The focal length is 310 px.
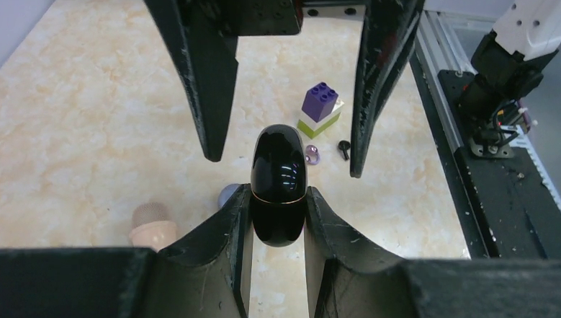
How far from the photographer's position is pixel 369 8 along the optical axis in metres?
0.110

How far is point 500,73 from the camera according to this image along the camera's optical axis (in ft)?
1.406

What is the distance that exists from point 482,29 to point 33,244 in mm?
903

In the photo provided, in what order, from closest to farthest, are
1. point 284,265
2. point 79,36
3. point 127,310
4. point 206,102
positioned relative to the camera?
1. point 127,310
2. point 206,102
3. point 284,265
4. point 79,36

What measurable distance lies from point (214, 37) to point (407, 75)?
51.6cm

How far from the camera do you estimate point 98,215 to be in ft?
1.230

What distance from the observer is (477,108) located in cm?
50.1

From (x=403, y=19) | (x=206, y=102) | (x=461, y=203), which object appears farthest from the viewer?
(x=461, y=203)

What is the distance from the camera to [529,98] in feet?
1.892

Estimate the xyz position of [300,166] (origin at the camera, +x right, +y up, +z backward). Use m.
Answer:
(0.008, -0.003, -0.129)

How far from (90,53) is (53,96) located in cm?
10.8

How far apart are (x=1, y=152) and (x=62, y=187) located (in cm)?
10.8

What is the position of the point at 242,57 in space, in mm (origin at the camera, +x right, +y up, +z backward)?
(-70, 185, -563)

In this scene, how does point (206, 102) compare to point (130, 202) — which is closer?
point (206, 102)

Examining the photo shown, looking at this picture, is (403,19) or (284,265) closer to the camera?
(403,19)

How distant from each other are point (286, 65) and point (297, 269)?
1.178ft

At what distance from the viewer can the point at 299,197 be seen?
12.0 cm

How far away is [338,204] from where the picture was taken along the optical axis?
41.7 centimetres

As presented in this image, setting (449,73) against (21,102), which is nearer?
(21,102)

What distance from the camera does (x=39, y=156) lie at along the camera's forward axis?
1.346ft

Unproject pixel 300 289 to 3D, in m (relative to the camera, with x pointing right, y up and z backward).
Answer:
(0.023, -0.147, -0.353)

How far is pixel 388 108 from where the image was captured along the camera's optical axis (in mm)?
528

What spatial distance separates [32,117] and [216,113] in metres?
0.434
